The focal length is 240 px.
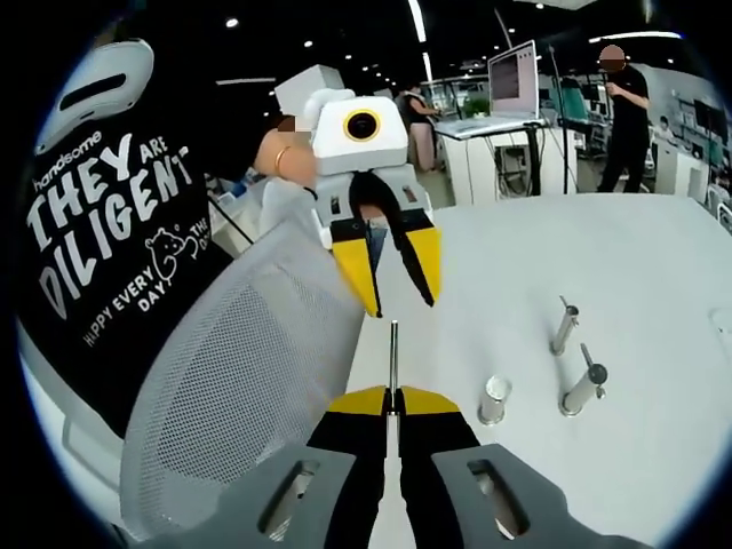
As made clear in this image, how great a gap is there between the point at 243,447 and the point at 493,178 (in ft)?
6.82

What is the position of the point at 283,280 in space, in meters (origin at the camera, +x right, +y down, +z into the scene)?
(-0.122, 0.000, 0.285)

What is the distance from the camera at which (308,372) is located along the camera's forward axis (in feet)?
0.94

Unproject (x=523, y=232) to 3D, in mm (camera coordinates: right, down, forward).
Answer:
(257, -86, 378)

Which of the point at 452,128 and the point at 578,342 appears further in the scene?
the point at 452,128

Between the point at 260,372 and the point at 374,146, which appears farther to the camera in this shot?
the point at 260,372

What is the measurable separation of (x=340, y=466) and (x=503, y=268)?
0.34 meters

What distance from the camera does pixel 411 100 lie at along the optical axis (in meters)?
2.61

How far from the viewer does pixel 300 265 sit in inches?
12.05

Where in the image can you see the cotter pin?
[392, 358]

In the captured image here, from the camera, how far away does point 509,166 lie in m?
2.26

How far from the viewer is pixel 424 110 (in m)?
2.65

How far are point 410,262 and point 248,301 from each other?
0.20m

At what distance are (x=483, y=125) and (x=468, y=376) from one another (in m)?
0.60

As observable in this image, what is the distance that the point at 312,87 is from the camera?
3.31m

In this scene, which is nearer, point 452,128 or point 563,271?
point 563,271

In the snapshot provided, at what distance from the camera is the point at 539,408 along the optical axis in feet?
0.54

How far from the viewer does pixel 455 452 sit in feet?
0.17
